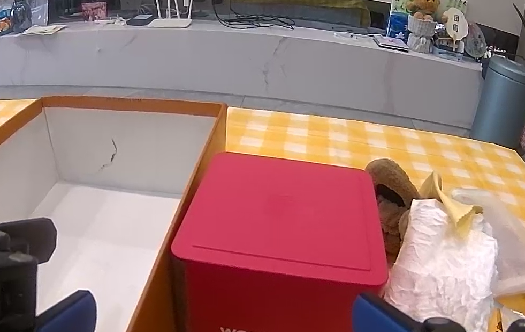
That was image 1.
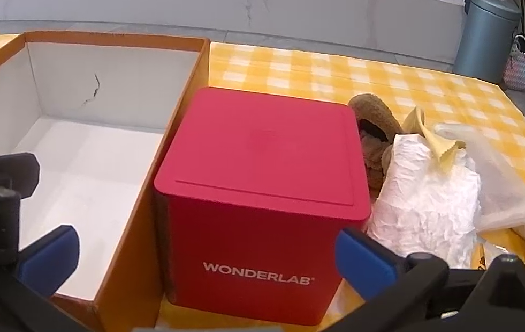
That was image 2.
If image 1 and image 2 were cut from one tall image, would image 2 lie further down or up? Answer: down
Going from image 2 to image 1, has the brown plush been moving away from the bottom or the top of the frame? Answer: the top
